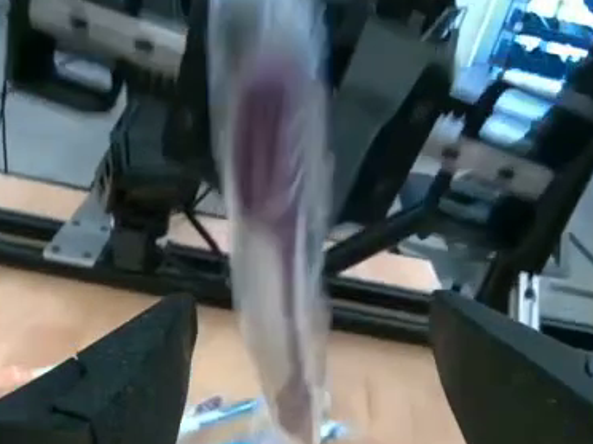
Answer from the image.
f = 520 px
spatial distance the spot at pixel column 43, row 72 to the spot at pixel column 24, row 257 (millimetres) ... 369
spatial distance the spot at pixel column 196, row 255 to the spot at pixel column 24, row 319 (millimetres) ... 177
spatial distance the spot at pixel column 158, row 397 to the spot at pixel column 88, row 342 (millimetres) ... 379
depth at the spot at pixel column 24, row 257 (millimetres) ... 475
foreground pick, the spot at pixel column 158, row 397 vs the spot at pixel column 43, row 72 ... spot at pixel column 158, row 397
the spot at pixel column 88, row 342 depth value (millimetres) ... 420
